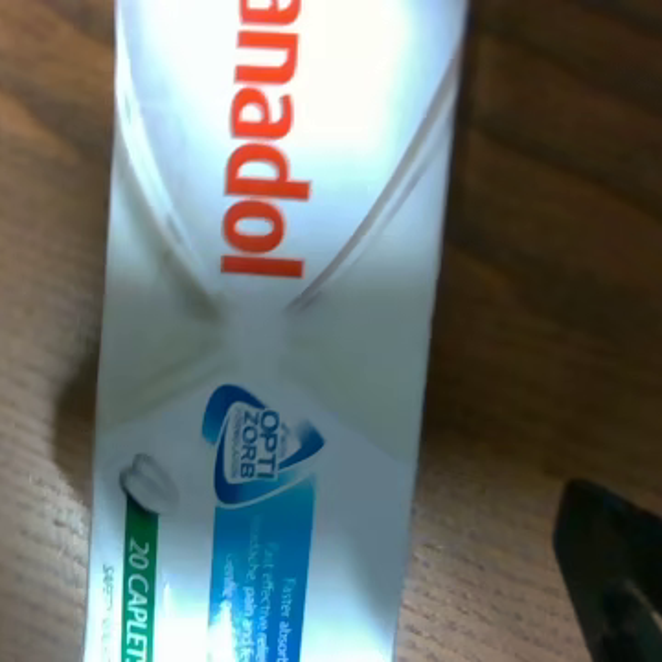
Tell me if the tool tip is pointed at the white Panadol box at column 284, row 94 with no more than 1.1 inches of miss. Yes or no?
no
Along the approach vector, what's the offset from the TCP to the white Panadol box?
About 0.5 inches along the axis.
